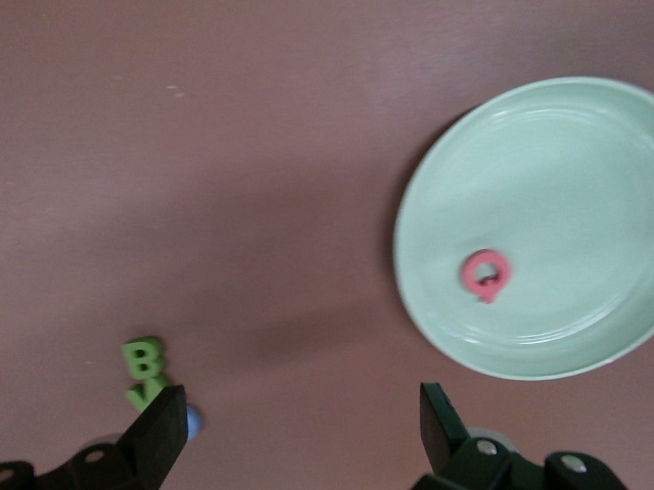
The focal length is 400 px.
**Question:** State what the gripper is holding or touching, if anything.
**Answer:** The gripper's fingers are apart and it doesn't appear to be holding anything.

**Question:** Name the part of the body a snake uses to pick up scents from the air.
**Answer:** A snake uses its tongue to collect scents from the air.

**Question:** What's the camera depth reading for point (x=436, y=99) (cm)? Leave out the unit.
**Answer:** 25.3

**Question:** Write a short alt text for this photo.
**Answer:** A robot gripper above a brownish-pink surface with a pale green plate and a few colorful toy letters.

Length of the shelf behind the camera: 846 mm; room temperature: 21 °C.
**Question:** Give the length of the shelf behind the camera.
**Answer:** 846 mm

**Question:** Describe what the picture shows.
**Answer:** Seen from above, a pale green plate with a pink letter-shaped piece on it sits on a brownish-pink surface, with green letters and a partly hidden blue object near the black gripper fingers at the bottom.

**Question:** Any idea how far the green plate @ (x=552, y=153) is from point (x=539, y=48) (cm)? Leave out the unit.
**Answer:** 6.6

